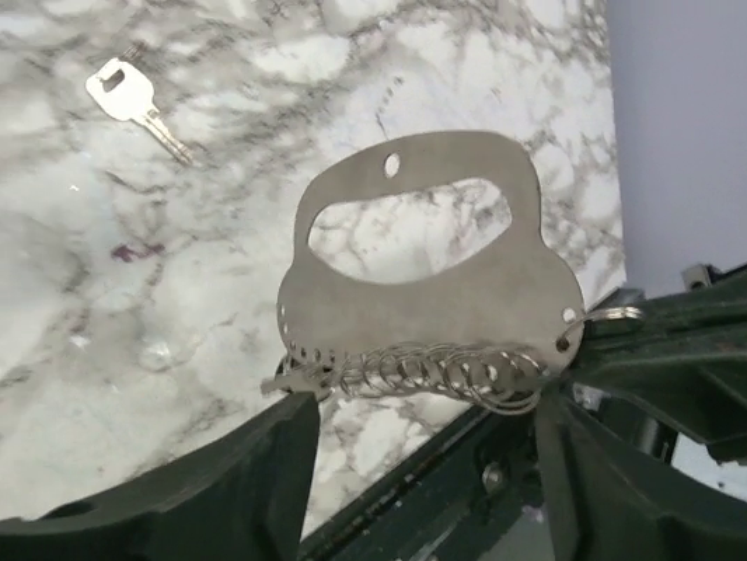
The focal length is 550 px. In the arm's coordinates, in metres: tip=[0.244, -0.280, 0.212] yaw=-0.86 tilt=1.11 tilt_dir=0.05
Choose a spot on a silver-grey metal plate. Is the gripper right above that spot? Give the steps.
Silver-grey metal plate: pixel (508, 295)
Going straight down, the gripper lands at: (328, 389)
Gap right in the picture ≈ 0.021 m
Gap up in the picture ≈ 0.031 m
Picture right, in the arm's axes = (cos(yaw), sin(yaw)) = (cos(-0.86), sin(-0.86)) = (0.652, -0.758)
Picture up, in the arm's axes = (-sin(yaw), cos(yaw)) = (0.758, 0.652)
Move = gap right * picture right + gap up * picture up = 0.021 * (0.652, -0.758) + 0.031 * (0.758, 0.652) = (0.037, 0.004) m
Target = tip + move = (0.244, -0.280) + (0.037, 0.004) = (0.281, -0.276) m
Distance to move = sqrt(0.037^2 + 0.004^2) = 0.037 m
Lined up (within 0.02 m)? 0.037 >= 0.02, so no
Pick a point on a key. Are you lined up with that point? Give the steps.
Key: pixel (118, 86)
Going straight down, the gripper lands at: (328, 389)
Gap right in the picture ≈ -0.002 m
Gap up in the picture ≈ 0.128 m
Picture right, in the arm's axes = (cos(yaw), sin(yaw)) = (cos(-0.86), sin(-0.86)) = (0.652, -0.758)
Picture up, in the arm's axes = (-sin(yaw), cos(yaw)) = (0.758, 0.652)
Move = gap right * picture right + gap up * picture up = -0.002 * (0.652, -0.758) + 0.128 * (0.758, 0.652) = (0.096, 0.085) m
Target = tip + move = (0.244, -0.280) + (0.096, 0.085) = (0.340, -0.195) m
Distance to move = sqrt(0.096^2 + 0.085^2) = 0.128 m
Lined up (within 0.02 m)? 0.128 >= 0.02, so no
